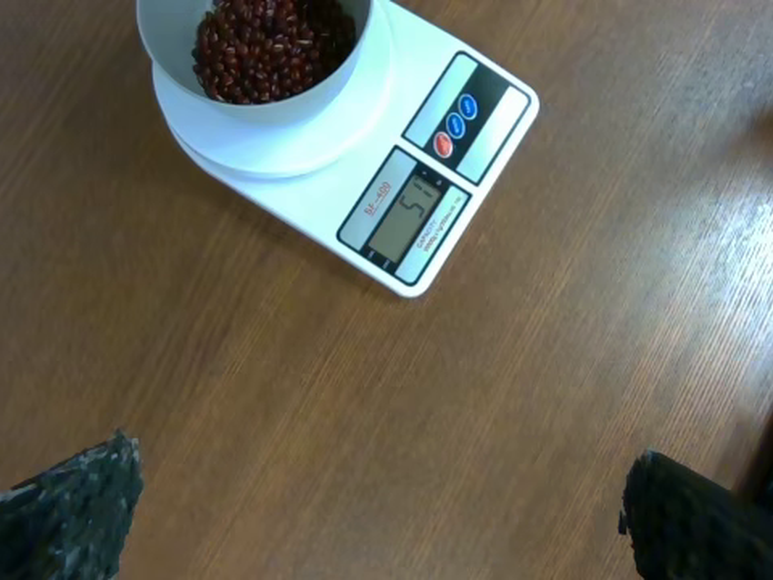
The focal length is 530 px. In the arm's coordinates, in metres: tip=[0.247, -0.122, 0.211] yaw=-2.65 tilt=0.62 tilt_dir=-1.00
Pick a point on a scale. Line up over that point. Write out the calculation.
Scale: at (374, 174)
Where the gripper would land: (408, 405)
Gap right in the picture ≈ -0.020 m
Gap up in the picture ≈ 0.136 m
Picture right, in the arm's axes = (cos(yaw), sin(yaw)) = (cos(-2.65), sin(-2.65)) = (-0.882, -0.472)
Picture up, in the arm's axes = (-sin(yaw), cos(yaw)) = (0.472, -0.882)
Move = gap right × picture right + gap up × picture up = -0.020 × (-0.882, -0.472) + 0.136 × (0.472, -0.882) = (0.082, -0.111) m
Target = tip + move = (0.247, -0.122) + (0.082, -0.111) = (0.329, -0.233) m
Length of the move = √(0.082² + (-0.111)²) = 0.138 m
Already lined up (within 0.02 m)? 0.138 ≥ 0.02, so no
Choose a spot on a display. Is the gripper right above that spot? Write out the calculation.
Display: at (419, 195)
Where the gripper would land: (408, 405)
Gap right in the picture ≈ 0.007 m
Gap up in the picture ≈ 0.125 m
Picture right, in the arm's axes = (cos(yaw), sin(yaw)) = (cos(-2.65), sin(-2.65)) = (-0.882, -0.472)
Picture up, in the arm's axes = (-sin(yaw), cos(yaw)) = (0.472, -0.882)
Move = gap right × picture right + gap up × picture up = 0.007 × (-0.882, -0.472) + 0.125 × (0.472, -0.882) = (0.053, -0.114) m
Target = tip + move = (0.247, -0.122) + (0.053, -0.114) = (0.300, -0.236) m
Length of the move = √(0.053² + (-0.114)²) = 0.126 m
Lined up (within 0.02 m)? 0.126 ≥ 0.02, so no
